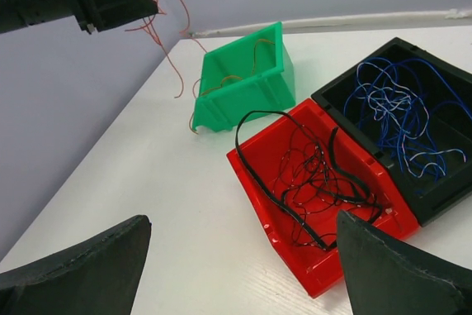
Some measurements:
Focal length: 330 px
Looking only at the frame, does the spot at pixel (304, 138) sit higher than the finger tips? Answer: yes
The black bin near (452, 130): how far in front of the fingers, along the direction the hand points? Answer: 188mm
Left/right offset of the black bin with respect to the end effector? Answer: right 227mm
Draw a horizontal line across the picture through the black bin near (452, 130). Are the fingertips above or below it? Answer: below
